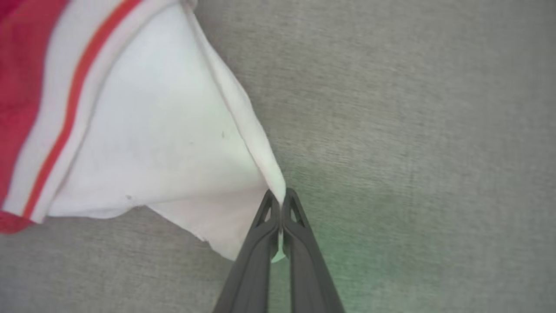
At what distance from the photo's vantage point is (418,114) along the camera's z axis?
12.7cm

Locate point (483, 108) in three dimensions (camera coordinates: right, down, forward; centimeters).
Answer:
(13.3, -3.1, 13.3)

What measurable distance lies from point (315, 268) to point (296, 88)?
0.314 feet

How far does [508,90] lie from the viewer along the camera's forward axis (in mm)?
137

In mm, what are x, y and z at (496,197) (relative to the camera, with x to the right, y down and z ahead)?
(132, 25, 123)

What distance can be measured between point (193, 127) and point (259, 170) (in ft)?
0.12

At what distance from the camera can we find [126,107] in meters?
0.10

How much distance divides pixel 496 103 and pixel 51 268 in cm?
27.7

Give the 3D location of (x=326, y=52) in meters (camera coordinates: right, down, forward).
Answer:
(0.031, -0.063, 0.130)

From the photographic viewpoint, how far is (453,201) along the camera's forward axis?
0.12 m

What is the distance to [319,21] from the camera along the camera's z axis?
134 mm

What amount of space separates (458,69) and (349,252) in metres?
0.14

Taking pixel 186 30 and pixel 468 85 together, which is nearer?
pixel 186 30

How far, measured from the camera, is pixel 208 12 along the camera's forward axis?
0.13 meters

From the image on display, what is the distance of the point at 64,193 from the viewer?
0.10 meters

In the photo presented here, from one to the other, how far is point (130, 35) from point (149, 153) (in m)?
0.06

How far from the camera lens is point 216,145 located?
0.10m

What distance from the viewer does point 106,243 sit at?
0.352 ft

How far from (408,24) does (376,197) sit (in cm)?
11.8

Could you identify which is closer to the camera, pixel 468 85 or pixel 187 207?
pixel 187 207
